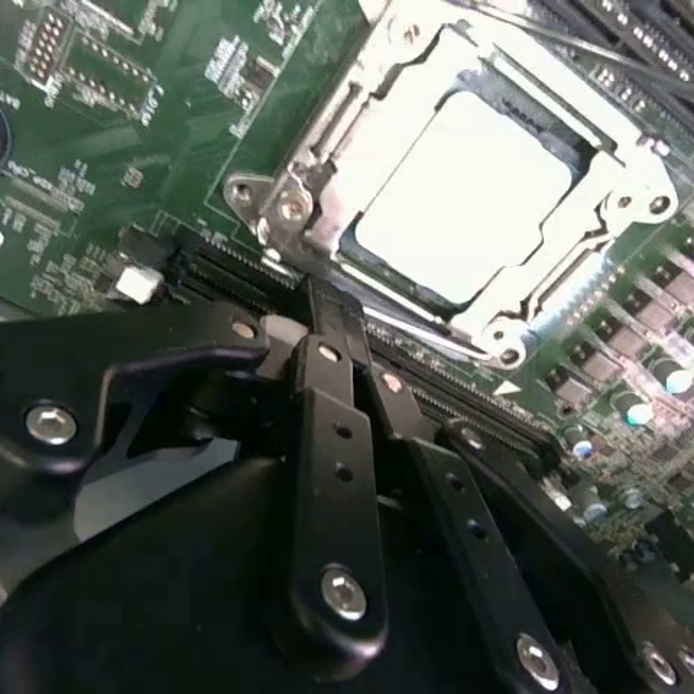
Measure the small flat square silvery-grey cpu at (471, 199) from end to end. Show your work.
Actual size ≈ 4.4 cm
Endpoints: (413, 280), (523, 129)
Size in pixels = √((523 - 413)² + (280 - 129)²) = 187 px
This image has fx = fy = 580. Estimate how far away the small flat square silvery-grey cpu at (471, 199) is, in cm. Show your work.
Depth = focal length · actual size / size in pixels = 580 · 4.4 / 187 = 13.6 cm
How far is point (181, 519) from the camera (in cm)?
7.3
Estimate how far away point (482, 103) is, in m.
0.130
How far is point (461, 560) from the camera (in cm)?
7.8
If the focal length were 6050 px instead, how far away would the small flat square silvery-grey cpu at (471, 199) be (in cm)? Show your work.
Depth = focal length · actual size / size in pixels = 6050 · 4.4 / 187 = 142.4 cm
